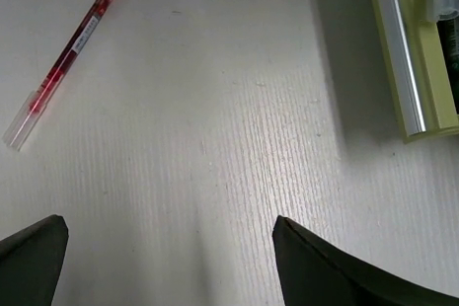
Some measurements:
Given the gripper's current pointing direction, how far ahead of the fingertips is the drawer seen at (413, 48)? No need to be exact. 10 centimetres
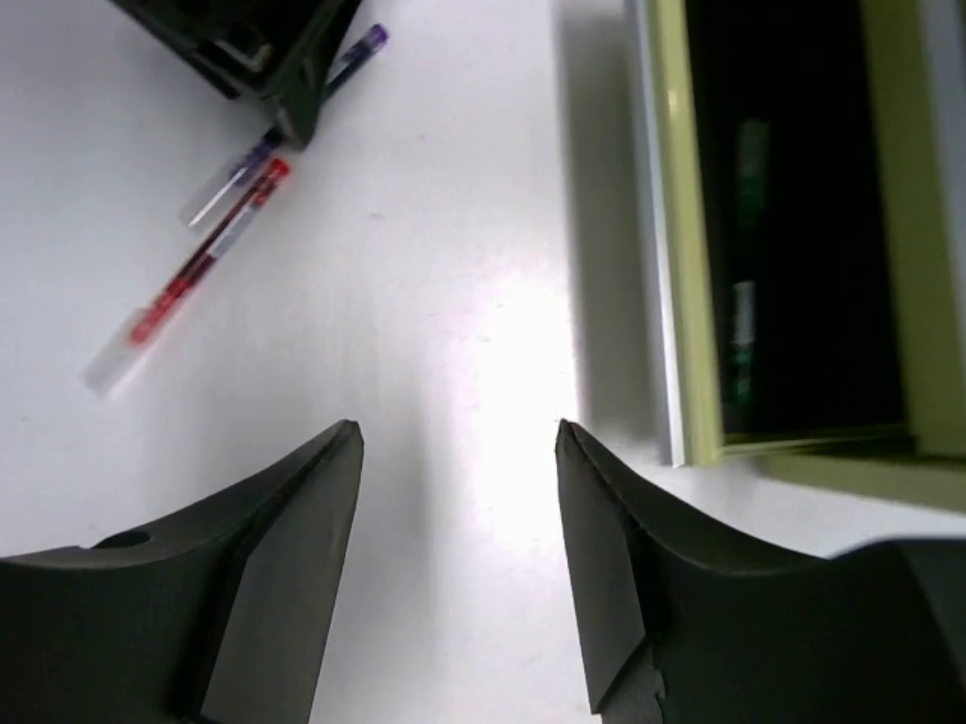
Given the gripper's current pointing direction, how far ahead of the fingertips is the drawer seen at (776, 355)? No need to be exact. 11 centimetres
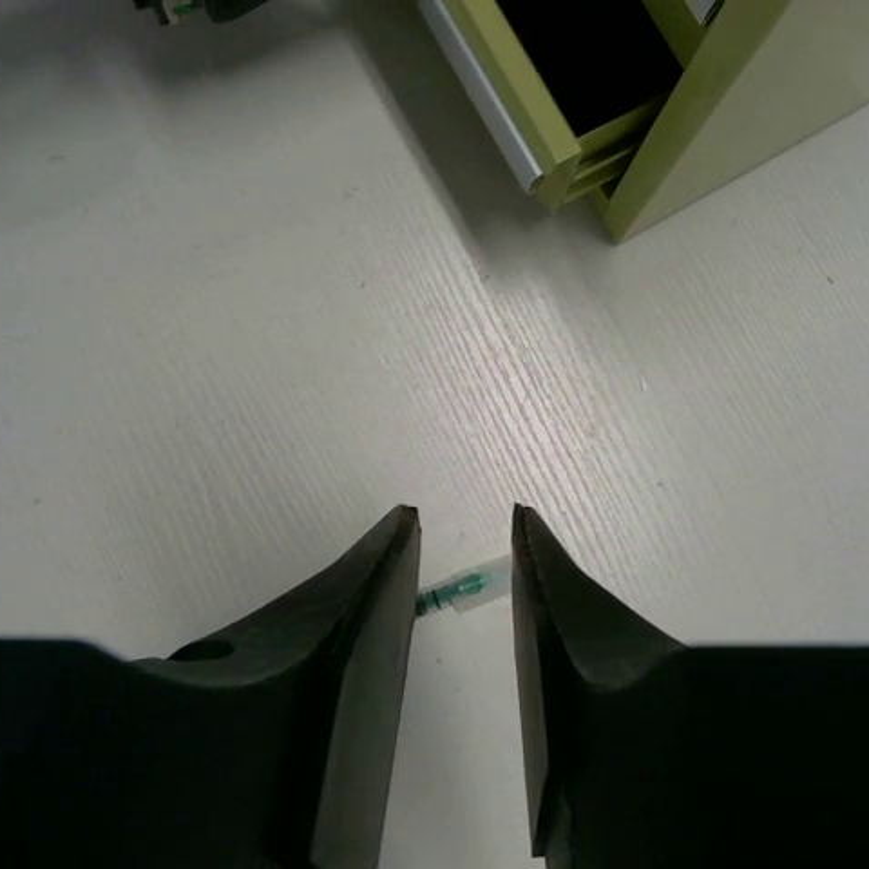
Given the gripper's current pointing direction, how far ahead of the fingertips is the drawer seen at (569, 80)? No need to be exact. 23 centimetres
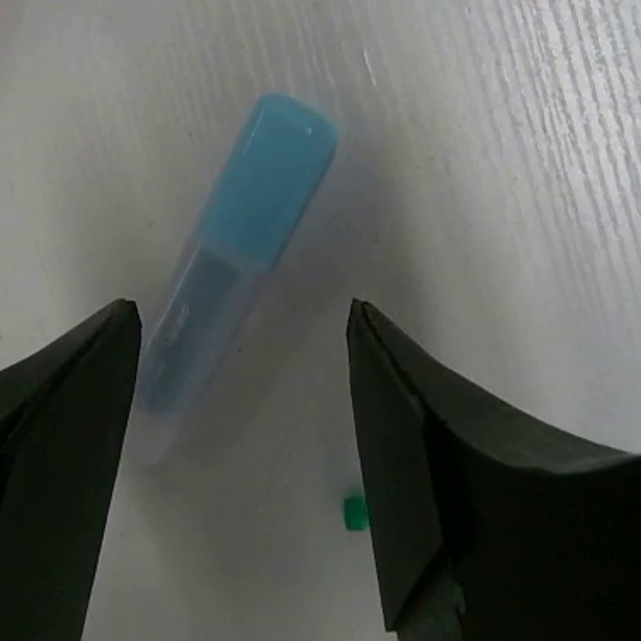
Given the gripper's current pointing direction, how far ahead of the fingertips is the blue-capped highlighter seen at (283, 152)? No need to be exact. 4 centimetres
